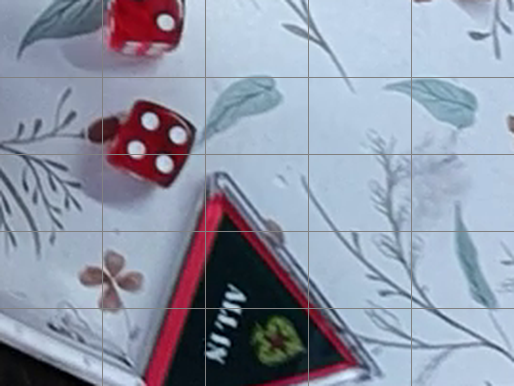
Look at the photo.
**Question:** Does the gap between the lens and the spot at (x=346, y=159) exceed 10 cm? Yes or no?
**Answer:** yes

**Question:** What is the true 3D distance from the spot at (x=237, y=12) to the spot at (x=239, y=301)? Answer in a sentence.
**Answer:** It comes to 7.2 cm.

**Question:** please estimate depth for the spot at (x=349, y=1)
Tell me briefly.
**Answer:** 17.2 cm or so.

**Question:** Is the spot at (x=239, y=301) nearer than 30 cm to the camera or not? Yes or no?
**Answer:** yes

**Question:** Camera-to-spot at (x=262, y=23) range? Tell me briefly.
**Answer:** 16.4 cm or so.

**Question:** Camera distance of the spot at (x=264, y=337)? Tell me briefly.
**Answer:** About 16.0 cm.

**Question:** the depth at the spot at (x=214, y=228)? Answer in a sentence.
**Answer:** That's 15.5 cm.

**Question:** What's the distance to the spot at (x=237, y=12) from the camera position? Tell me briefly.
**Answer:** 16.1 cm from the camera.

